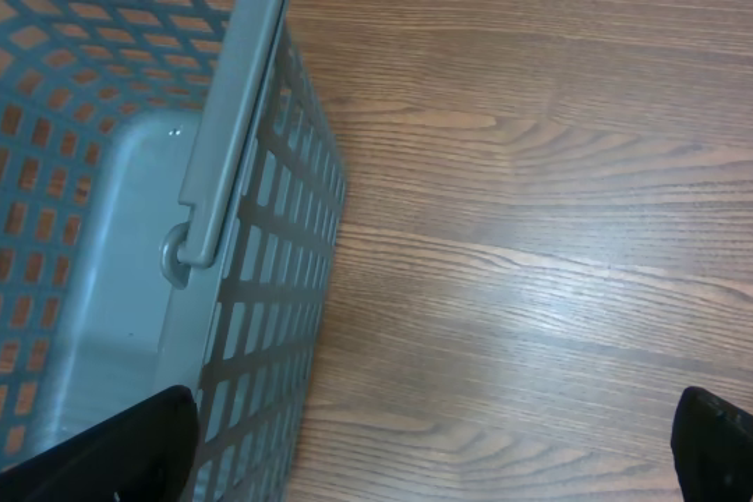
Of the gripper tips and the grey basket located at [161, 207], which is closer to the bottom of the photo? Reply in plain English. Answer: The gripper tips are nearer the bottom of the photo than the grey basket located at [161, 207].
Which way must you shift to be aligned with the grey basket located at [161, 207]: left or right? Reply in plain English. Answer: Aligning the TCP with the grey basket located at [161, 207] requires a shift to the left.
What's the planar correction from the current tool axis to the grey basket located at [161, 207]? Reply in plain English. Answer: The in-plane displacement from the gripper axis to the grey basket located at [161, 207] amounts to 10.3 in left and 3.2 in down.
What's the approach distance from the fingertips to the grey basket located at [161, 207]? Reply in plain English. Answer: The forward distance from the fingertips along the gripper's pointing direction to the grey basket located at [161, 207] is 13.5 in.
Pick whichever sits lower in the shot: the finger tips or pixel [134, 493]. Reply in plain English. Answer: Pixel [134, 493] is lower in the shot.
